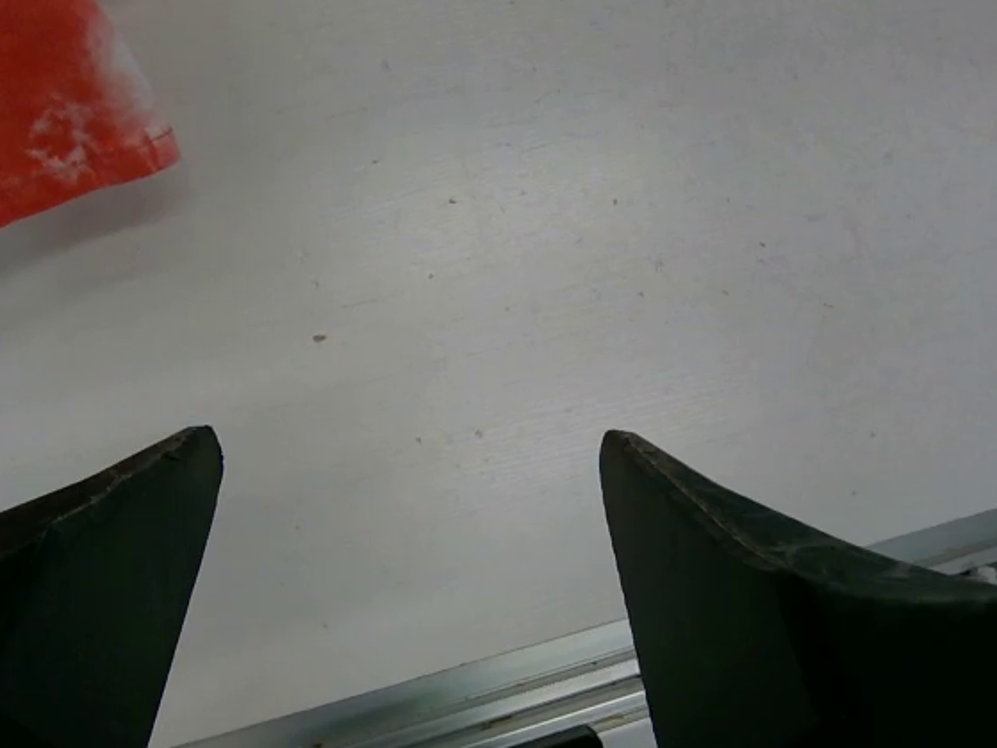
gripper advance to level with the red cloth at x=15, y=100 = 17.0 cm.
